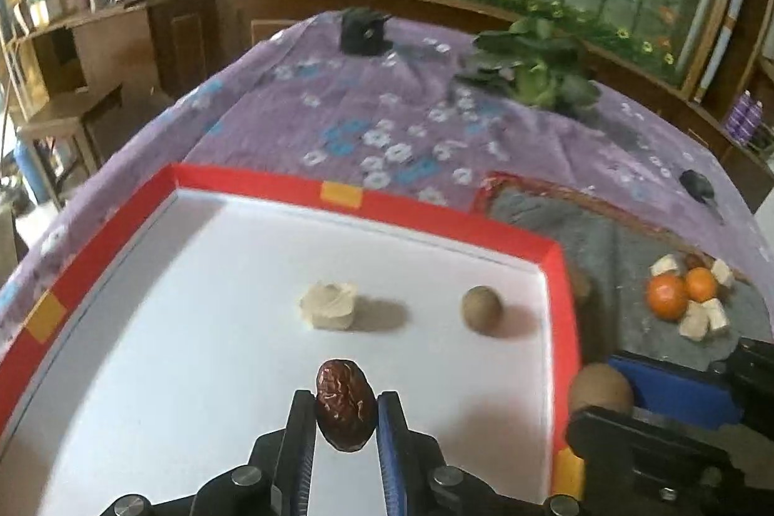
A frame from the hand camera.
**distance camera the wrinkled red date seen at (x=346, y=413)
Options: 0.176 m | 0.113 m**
0.113 m

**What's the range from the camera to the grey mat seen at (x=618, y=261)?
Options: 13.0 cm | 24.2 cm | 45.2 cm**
24.2 cm

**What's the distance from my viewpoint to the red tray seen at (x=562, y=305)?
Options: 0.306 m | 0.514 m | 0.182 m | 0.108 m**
0.182 m

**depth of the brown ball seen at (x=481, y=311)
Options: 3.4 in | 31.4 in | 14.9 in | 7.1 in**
7.1 in

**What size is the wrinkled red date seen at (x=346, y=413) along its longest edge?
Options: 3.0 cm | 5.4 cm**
3.0 cm

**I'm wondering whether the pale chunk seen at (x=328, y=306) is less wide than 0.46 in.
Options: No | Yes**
No

